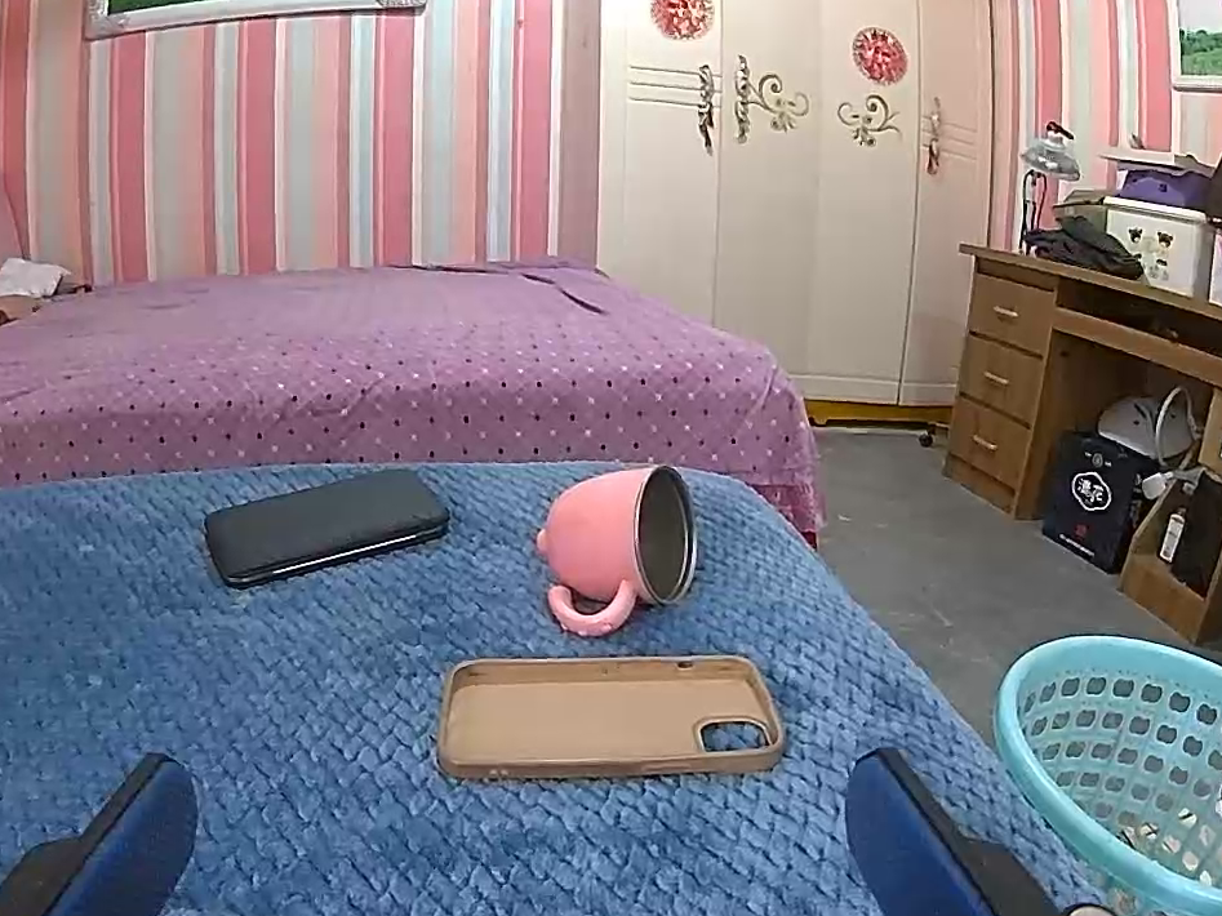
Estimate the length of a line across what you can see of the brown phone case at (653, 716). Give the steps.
Real size ≈ 15.5 cm
Edge pixels: (440, 720), (779, 715)
Apparent size = √((779 - 440)² + (720 - 715)²) = 339 px
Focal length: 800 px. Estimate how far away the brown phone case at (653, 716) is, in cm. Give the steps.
Distance = focal length · real size / apparent size = 800 · 15.5 / 339 = 36.6 cm
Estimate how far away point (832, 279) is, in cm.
253.8
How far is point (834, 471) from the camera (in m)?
2.287
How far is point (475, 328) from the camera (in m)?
1.315
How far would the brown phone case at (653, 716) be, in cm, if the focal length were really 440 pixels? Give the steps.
Distance = focal length · real size / apparent size = 440 · 15.5 / 339 = 20.1 cm
